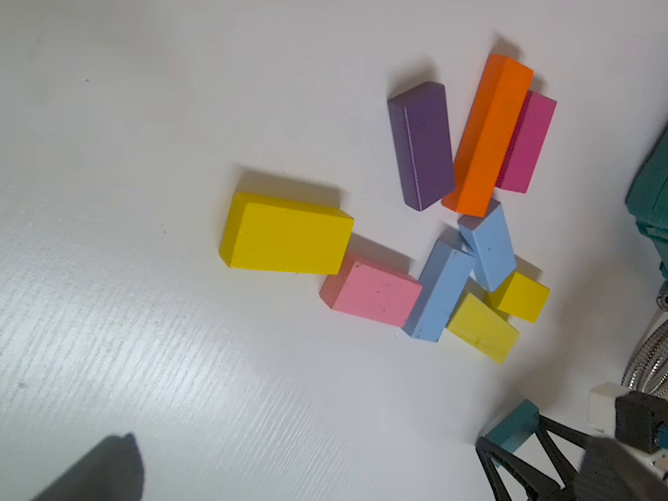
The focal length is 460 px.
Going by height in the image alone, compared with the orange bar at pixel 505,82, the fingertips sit lower.
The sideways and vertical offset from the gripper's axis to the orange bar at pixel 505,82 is 8.3 centimetres right and 2.6 centimetres up.
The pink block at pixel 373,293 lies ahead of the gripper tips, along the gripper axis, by 14.5 centimetres.
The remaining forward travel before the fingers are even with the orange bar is 20.2 centimetres.
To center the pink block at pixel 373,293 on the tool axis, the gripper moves 0.7 centimetres right and 7.1 centimetres down.
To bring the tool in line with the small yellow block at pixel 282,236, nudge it left.
